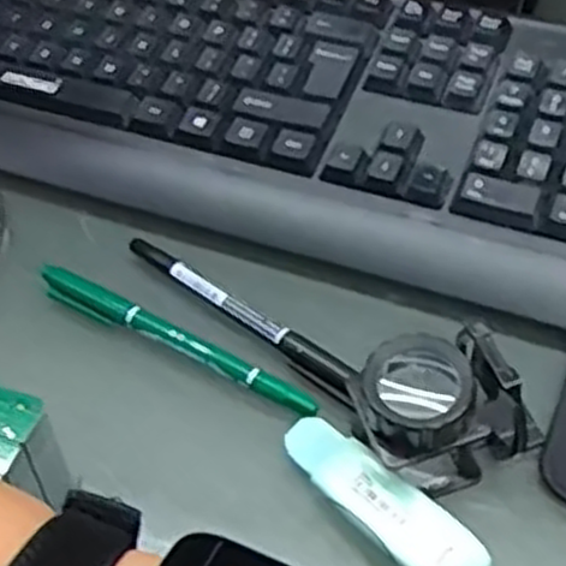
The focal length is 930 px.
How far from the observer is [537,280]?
390mm

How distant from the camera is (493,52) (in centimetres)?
44.9

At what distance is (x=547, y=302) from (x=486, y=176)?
0.062m

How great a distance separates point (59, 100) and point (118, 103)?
0.107ft

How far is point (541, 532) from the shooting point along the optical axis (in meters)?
0.338

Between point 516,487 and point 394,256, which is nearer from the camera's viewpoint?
point 516,487

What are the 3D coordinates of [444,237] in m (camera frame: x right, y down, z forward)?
(0.070, -0.020, 0.403)

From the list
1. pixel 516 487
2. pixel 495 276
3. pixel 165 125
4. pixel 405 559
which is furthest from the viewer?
pixel 165 125

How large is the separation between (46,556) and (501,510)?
0.636 feet

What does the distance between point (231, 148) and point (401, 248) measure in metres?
0.094

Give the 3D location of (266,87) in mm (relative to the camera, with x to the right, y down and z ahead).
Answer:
(-8, -94, 450)

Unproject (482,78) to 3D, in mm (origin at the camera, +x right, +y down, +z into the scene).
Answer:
(93, -95, 440)

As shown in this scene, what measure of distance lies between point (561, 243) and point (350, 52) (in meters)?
0.144

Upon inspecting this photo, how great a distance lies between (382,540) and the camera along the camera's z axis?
1.037 feet

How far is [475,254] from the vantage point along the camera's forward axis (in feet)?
1.306

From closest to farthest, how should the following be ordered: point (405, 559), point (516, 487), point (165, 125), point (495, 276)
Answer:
point (405, 559), point (516, 487), point (495, 276), point (165, 125)

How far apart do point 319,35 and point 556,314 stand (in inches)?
7.25

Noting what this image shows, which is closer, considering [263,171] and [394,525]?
[394,525]

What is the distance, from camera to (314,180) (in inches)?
16.66

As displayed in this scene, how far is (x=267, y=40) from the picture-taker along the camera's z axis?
468 mm

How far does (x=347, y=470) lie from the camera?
1.096 feet

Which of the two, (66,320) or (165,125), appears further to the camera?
(165,125)

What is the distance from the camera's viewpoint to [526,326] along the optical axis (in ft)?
1.279
